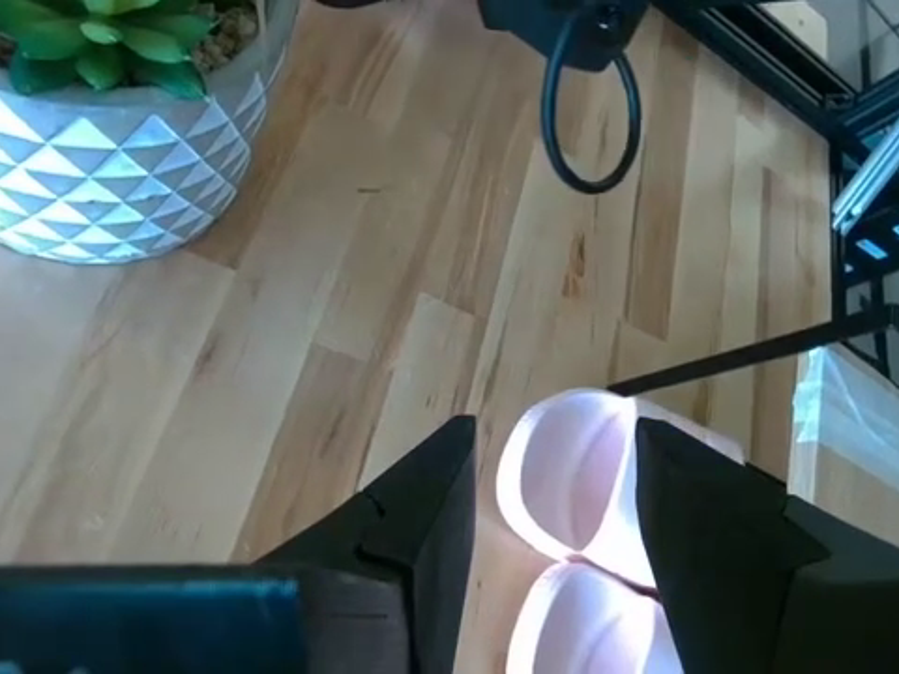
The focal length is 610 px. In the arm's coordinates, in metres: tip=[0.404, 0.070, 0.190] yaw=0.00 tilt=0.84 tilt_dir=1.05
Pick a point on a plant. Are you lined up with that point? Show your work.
Plant: pixel (103, 34)
Spot straight below the gripper: (319, 518)
Offset right in the image ≈ -0.096 m
Offset up in the image ≈ 0.107 m
Image right, in the arm's axes = (cos(yaw), sin(yaw)) = (cos(0.00), sin(0.00)) = (1.000, 0.000)
Image up, in the arm's axes = (-sin(yaw), cos(yaw)) = (0.000, 1.000)
Move = offset right · image right + offset up · image up = -0.096 · (1.000, 0.000) + 0.107 · (0.000, 1.000) = (-0.096, 0.107) m
Goal = tip + move = (0.404, 0.070) + (-0.096, 0.107) = (0.308, 0.177) m
Distance to move = √((-0.096)² + 0.107²) = 0.144 m
Lined up (within 0.02 m)? 0.144 ≥ 0.02, so no
